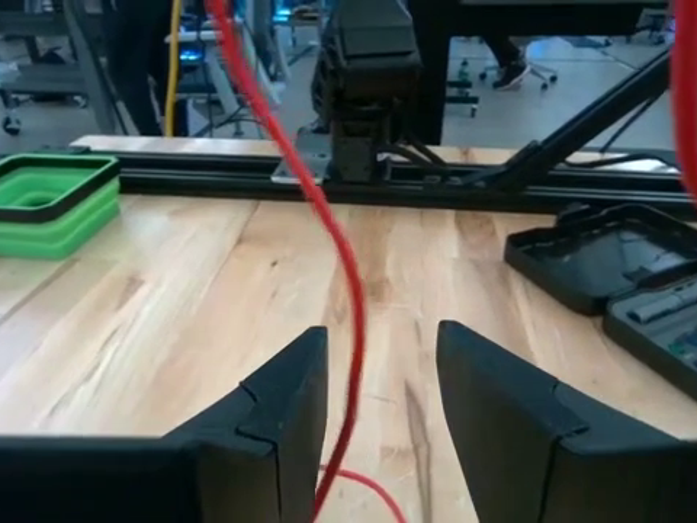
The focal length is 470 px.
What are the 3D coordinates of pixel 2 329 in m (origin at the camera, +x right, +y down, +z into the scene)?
(-0.231, 0.045, 0.307)

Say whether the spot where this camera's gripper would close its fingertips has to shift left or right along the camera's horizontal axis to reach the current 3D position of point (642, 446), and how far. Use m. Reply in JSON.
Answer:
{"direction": "right", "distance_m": 0.020}

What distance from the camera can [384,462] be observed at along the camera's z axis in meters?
0.226

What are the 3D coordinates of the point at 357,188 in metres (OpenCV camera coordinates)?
(0.009, -0.071, 0.457)

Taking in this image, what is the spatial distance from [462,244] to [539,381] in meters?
0.332

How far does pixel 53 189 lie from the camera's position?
0.446 meters

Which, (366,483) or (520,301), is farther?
(520,301)

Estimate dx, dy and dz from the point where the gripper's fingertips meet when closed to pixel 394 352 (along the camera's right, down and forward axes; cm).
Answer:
(1.9, 3.6, 18.1)

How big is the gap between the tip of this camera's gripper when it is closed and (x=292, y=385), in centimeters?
4.0

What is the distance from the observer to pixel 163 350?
0.290 metres

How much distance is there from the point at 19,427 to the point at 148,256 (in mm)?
169

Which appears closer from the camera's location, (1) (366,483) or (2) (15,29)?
(1) (366,483)

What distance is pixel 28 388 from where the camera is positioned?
0.263m

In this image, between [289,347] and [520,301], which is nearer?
[289,347]

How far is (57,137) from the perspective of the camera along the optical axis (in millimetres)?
2785

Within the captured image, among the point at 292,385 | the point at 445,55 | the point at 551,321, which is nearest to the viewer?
the point at 292,385

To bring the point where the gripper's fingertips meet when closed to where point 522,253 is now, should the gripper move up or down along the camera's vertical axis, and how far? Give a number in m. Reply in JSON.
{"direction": "up", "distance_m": 0.026}

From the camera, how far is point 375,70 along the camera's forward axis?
38.6cm

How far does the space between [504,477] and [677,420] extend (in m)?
0.235

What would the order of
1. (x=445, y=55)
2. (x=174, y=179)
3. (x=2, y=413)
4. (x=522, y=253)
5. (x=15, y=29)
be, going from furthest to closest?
(x=15, y=29) → (x=445, y=55) → (x=174, y=179) → (x=522, y=253) → (x=2, y=413)

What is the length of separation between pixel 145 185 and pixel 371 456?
0.381 m

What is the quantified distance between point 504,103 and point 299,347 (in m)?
3.847

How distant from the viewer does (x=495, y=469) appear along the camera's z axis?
0.246 ft

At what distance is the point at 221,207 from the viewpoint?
18.06 inches

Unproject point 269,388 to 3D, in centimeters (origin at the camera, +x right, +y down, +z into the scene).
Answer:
(-1.2, 1.9, 7.1)

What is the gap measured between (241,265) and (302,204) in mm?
115

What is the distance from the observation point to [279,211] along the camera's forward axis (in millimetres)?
452
